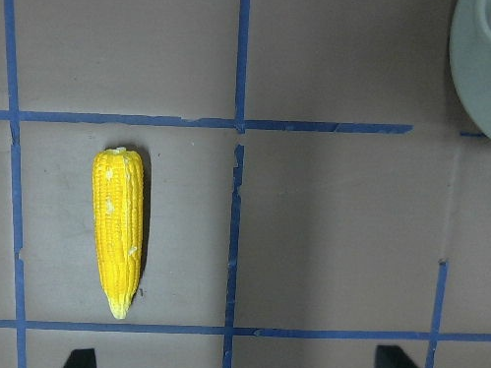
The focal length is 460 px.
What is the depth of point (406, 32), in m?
0.465
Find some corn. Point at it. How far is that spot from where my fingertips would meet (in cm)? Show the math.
Where the fingertips would meet: pixel (231, 358), depth ≈ 16.0 cm
Corn: pixel (118, 168), depth ≈ 44.3 cm
Ahead = object depth - fingertip depth = 44.3 - 16.0 = 28.3 cm
Right of the fingertips ≈ -8.8 cm
Down from the fingertips ≈ -8.3 cm
Total distance = √(ahead² + right² + down²) = √(28.3² + (-8.8)² + (-8.3)²) = 30.8 cm
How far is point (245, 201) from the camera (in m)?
0.498
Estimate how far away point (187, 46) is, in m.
0.465
